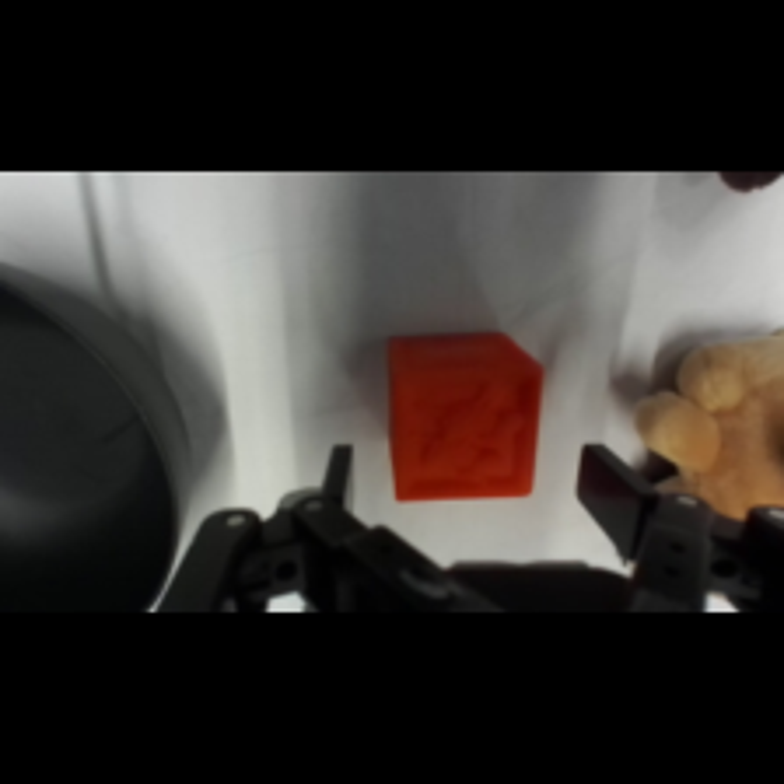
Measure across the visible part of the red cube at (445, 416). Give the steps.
Real span ≈ 5.5 cm
Edges: (390, 416), (537, 416)
Span in the image = 537 - 390 = 147 px
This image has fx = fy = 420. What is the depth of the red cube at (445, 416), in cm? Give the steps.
Distance = focal length * real span / span in the image = 420 * 5.5 / 147 = 15.7 cm
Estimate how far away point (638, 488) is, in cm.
11.7
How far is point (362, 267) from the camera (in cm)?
18.9
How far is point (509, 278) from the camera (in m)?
0.192
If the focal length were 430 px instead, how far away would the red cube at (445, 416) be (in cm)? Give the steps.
Distance = focal length * real span / span in the image = 430 * 5.5 / 147 = 16.1 cm
